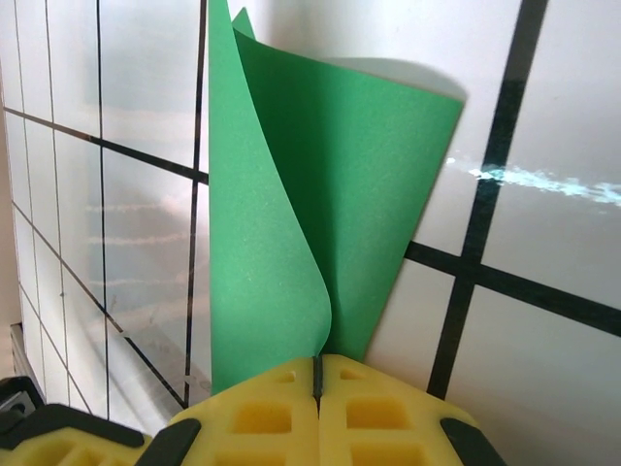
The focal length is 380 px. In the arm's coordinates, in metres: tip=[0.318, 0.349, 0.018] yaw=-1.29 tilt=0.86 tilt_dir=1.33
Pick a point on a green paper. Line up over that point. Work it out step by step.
Green paper: pixel (326, 152)
Where the gripper would land: (336, 370)
Gap right in the image ≈ 0.005 m, after correcting for the viewing angle (in raw pixels, the point is left of the landing spot)
Gap up in the image ≈ 0.054 m
Image right, in the arm's axes = (cos(yaw), sin(yaw)) = (cos(-1.29), sin(-1.29)) = (0.277, -0.961)
Image up, in the arm's axes = (-sin(yaw), cos(yaw)) = (0.961, 0.277)
Move = gap right × image right + gap up × image up = 0.005 × (0.277, -0.961) + 0.054 × (0.961, 0.277) = (0.053, 0.010) m
New position = tip + move = (0.318, 0.349) + (0.053, 0.010) = (0.371, 0.359) m
Length of the move = √(0.053² + 0.010²) = 0.054 m
Lined up to begin with (within 0.02 m)? 0.054 ≥ 0.02, so no
